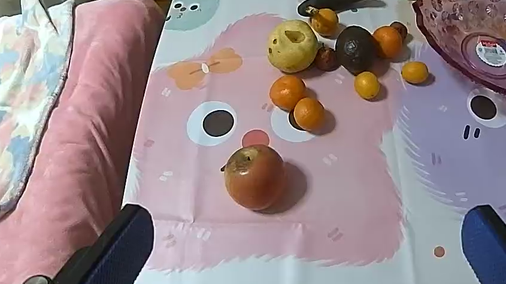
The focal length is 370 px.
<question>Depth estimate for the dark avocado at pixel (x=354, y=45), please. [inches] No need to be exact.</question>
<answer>Maybe 19in.</answer>
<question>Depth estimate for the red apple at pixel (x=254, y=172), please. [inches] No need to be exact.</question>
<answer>Maybe 15in.</answer>
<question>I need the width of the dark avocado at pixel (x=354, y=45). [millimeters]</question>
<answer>60mm</answer>
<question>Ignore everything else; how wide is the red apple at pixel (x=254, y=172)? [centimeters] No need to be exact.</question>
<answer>Looks like 6cm.</answer>
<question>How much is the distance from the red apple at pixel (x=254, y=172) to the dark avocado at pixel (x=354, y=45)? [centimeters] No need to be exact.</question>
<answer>Around 21cm, point to point.</answer>
